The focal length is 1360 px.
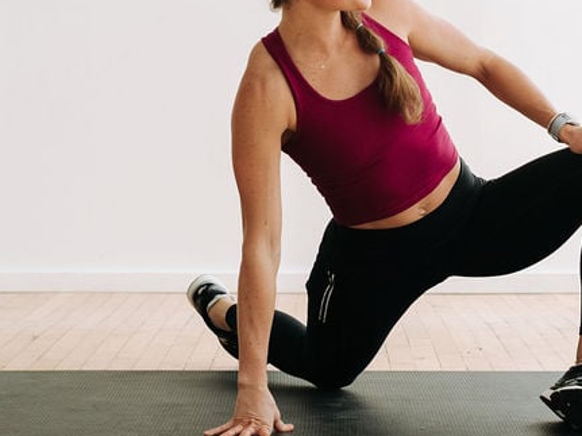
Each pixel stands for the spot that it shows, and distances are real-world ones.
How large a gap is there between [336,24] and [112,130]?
236cm

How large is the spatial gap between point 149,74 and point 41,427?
238 cm

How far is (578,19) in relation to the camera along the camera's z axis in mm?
4639

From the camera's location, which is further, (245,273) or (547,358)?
(547,358)

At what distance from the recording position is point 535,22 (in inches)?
183

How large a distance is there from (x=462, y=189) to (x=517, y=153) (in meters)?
2.12

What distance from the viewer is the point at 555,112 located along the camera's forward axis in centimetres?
265

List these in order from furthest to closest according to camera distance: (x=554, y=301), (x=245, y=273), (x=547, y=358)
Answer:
(x=554, y=301), (x=547, y=358), (x=245, y=273)

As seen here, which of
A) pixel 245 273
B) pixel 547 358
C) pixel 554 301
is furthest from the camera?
pixel 554 301

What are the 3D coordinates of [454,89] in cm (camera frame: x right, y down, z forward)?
(57, -44, 468)

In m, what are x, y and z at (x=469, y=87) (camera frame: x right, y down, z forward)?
(0.62, -0.45, 4.68)

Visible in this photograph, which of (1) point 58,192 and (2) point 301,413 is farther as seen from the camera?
(1) point 58,192

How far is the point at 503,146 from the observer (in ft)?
15.4

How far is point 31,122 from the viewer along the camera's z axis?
4.80 m

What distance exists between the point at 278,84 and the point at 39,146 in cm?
248

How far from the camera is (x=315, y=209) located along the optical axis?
4696 millimetres

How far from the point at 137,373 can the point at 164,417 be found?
50cm

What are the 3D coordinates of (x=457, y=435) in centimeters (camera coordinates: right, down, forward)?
(29, 38, 241)

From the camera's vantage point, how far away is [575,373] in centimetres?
240

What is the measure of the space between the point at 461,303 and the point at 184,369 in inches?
59.7

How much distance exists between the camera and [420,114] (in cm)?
254

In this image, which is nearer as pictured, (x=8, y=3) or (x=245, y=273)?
(x=245, y=273)

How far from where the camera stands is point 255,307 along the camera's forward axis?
2.42m
